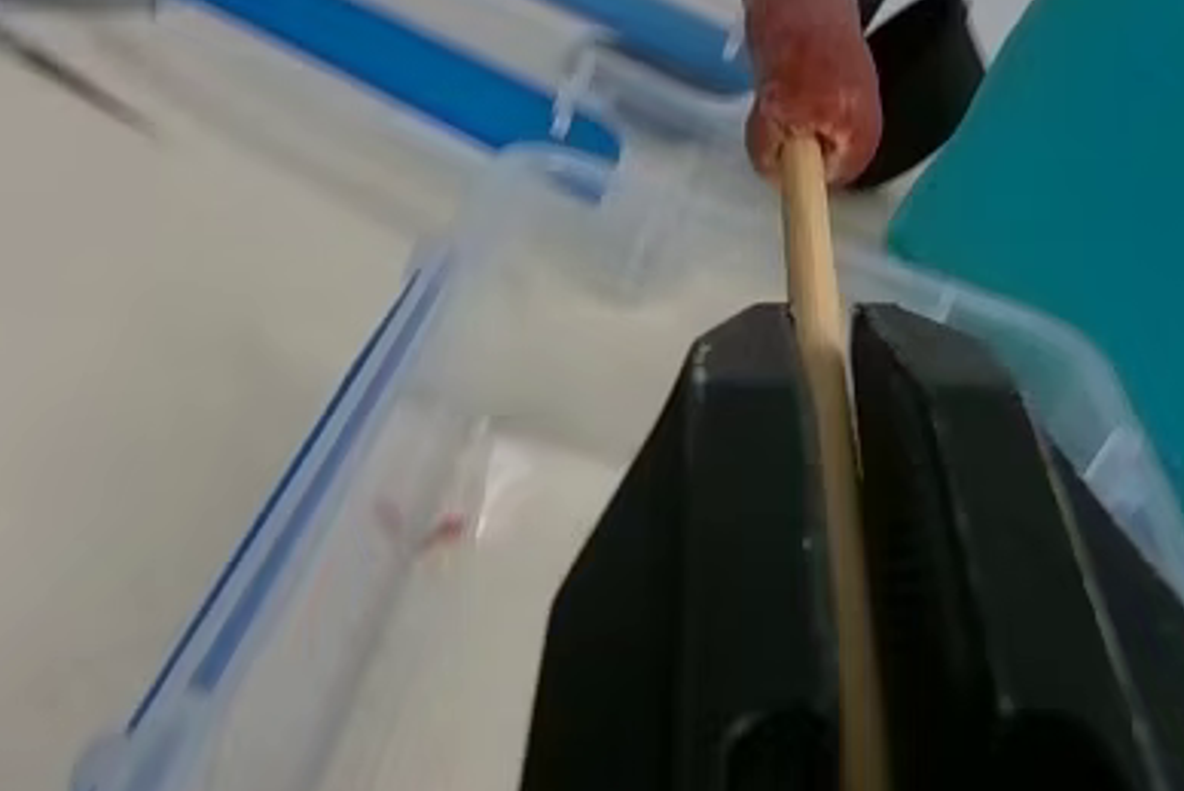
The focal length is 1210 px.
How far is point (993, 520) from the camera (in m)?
0.065
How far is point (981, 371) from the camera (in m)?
0.078
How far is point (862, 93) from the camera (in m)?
0.133
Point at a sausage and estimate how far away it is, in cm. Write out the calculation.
Pixel: (797, 1)
Endpoints: (747, 46), (863, 37)
Apparent size = sqrt((863 - 747)^2 + (46 - 37)^2) = 116 px
Real size ≈ 1.4 cm
Depth = focal length * real size / apparent size = 1210 * 1.4 / 116 = 14.6 cm
